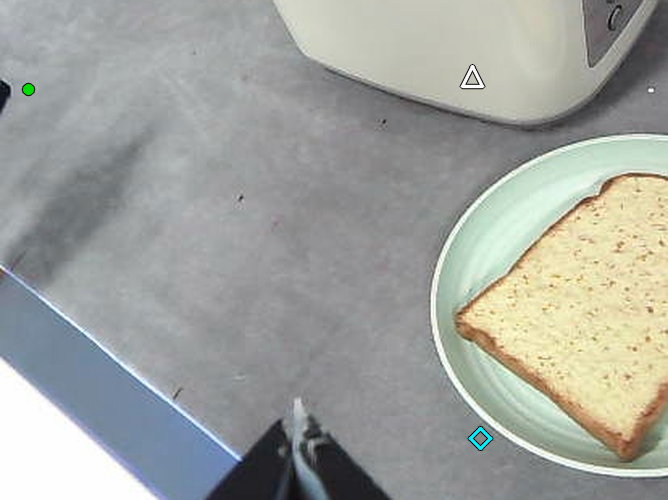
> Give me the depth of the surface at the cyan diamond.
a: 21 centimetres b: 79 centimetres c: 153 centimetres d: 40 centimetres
d
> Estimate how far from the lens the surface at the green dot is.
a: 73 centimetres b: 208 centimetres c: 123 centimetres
a
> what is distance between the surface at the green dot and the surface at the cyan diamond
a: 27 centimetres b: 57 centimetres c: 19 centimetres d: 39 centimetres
b
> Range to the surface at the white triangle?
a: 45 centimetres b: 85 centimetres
a
